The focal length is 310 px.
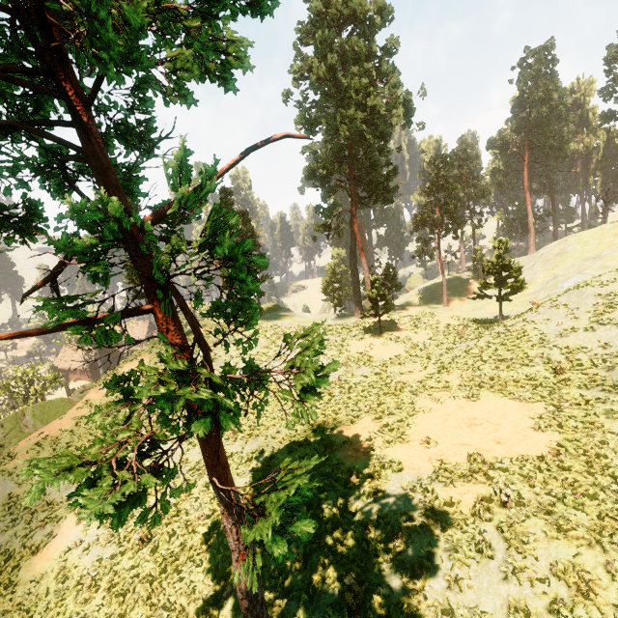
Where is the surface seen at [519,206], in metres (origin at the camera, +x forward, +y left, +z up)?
(63.06, -43.06, 20.99)

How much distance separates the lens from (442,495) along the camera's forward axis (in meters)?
10.9

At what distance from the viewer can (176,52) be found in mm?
5289

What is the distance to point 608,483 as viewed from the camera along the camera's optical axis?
955 centimetres

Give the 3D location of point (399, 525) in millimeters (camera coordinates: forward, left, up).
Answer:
(10430, -3047, -7317)

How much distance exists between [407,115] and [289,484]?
42.4m

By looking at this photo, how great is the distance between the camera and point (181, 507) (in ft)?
47.6

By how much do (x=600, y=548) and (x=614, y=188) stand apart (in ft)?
298

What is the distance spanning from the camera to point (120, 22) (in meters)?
4.28

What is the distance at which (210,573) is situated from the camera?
11.4m

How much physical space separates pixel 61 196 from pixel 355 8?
3872 cm

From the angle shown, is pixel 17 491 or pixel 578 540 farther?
pixel 17 491

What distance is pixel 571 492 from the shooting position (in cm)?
923

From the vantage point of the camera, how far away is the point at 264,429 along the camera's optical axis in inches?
750

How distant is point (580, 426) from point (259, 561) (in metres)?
16.0

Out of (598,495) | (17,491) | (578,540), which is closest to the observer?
(578,540)

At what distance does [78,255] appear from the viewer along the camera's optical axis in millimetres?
3650

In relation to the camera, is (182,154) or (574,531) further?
(574,531)

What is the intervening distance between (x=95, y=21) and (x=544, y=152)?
7277 centimetres

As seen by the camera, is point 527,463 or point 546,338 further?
point 546,338

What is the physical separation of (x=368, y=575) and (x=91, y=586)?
1187 cm

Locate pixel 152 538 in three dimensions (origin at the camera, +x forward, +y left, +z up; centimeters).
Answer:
(1348, 684, -1000)

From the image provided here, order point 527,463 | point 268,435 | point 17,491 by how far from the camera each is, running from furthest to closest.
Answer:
point 17,491 → point 268,435 → point 527,463
